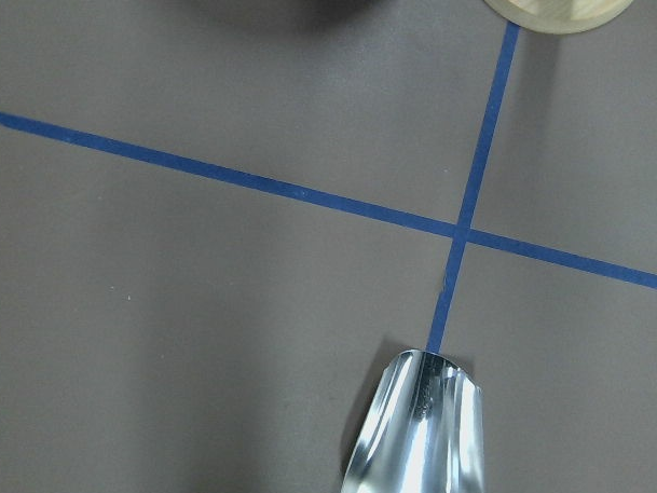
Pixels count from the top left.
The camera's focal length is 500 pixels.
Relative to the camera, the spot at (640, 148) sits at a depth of 14 in.
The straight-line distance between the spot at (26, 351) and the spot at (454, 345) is 12 in.
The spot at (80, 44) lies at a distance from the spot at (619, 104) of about 15 in.
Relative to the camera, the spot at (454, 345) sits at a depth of 14 in.
